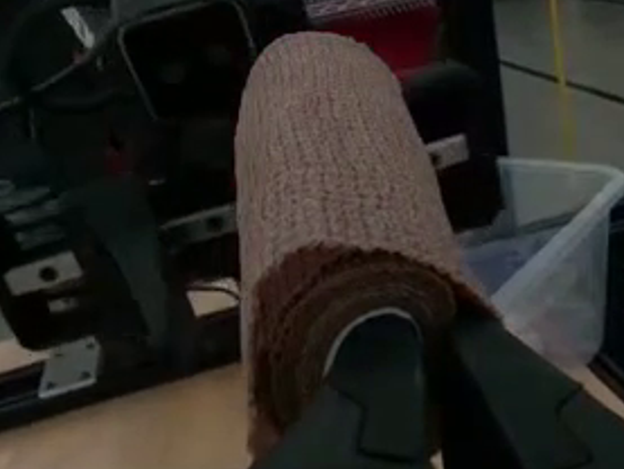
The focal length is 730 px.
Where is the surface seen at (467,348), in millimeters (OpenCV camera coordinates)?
(19, 13, 86)

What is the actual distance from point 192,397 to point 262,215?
0.570m

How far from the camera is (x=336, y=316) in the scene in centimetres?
9.6

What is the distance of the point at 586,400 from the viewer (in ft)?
0.235

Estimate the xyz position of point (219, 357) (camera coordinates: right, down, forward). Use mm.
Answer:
(-84, 113, 691)

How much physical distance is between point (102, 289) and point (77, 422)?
0.431m

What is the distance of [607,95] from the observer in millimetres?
3719

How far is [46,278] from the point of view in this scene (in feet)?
0.906

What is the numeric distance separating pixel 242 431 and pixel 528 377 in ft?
1.791

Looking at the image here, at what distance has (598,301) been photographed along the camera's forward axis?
55.7 cm

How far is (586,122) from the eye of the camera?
11.209ft

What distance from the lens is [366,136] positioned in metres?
0.127

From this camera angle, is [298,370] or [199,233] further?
[199,233]

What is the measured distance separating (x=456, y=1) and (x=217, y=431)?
1.352 ft

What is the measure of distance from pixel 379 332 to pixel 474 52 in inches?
22.87

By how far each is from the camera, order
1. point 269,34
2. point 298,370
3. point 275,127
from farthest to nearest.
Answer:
1. point 269,34
2. point 275,127
3. point 298,370

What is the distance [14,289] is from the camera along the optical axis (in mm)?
277

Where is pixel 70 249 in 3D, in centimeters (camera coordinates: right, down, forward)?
(-8.5, 0.5, 26.9)

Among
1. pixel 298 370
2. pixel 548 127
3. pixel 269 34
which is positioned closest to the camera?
pixel 298 370

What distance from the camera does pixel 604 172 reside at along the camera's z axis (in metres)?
0.537

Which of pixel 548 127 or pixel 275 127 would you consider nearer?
pixel 275 127

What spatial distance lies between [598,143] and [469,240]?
2775 mm
